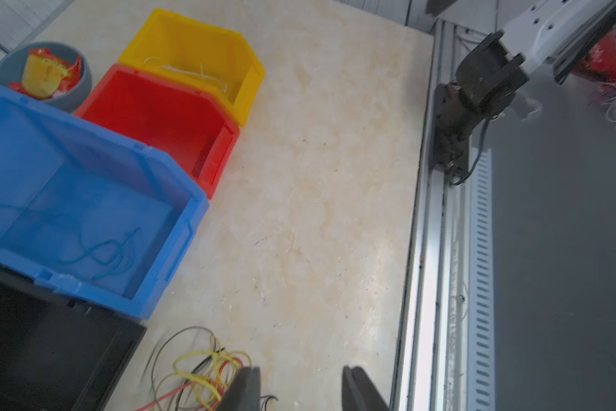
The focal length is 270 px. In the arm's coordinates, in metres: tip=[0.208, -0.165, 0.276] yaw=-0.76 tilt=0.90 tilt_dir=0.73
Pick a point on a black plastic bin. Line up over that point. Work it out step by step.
Black plastic bin: pixel (11, 358)
Spot straight below the gripper: (271, 359)
Error right in the picture ≈ -0.284 m
Error up in the picture ≈ 0.003 m
Picture right, in the arm's axes = (cos(yaw), sin(yaw)) = (cos(-0.76), sin(-0.76)) = (0.725, -0.689)
Picture up, in the arm's axes = (-sin(yaw), cos(yaw)) = (0.689, 0.725)
Move = error right × picture right + error up × picture up = -0.284 × (0.725, -0.689) + 0.003 × (0.689, 0.725) = (-0.204, 0.198) m
Goal = tip + move = (0.208, -0.165) + (-0.204, 0.198) = (0.004, 0.033) m
Distance to move = √((-0.204)² + 0.198²) = 0.284 m
Lined up to begin with (within 0.02 m)? 0.284 ≥ 0.02, so no
